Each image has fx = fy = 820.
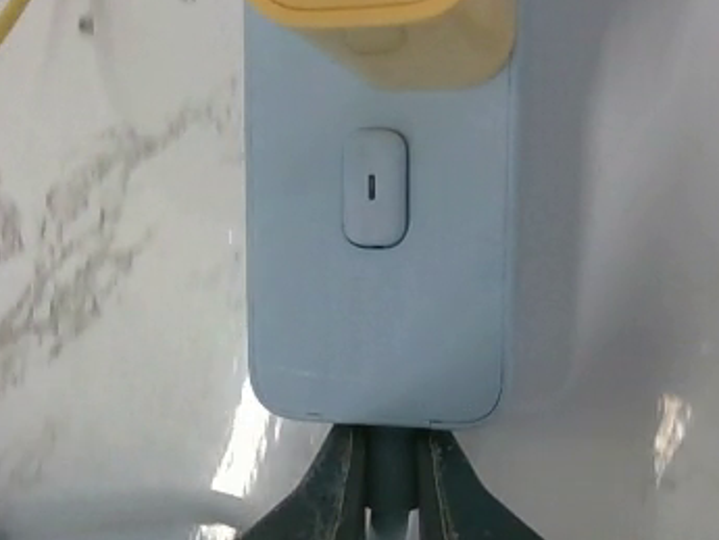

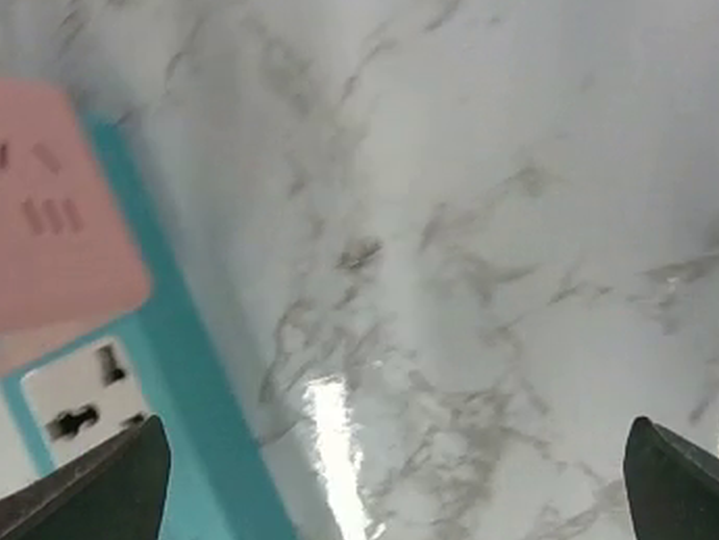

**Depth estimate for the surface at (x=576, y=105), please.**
20.6 cm

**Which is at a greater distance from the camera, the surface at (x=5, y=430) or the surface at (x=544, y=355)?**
The surface at (x=5, y=430)

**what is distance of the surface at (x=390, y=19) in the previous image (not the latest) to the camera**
8.8 cm

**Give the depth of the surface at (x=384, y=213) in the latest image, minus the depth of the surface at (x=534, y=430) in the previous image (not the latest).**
7.1 cm

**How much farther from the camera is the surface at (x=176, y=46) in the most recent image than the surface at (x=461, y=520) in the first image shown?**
14.2 cm

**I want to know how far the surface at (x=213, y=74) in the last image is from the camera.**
23.4 cm

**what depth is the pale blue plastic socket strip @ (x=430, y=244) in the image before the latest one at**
13.0 cm

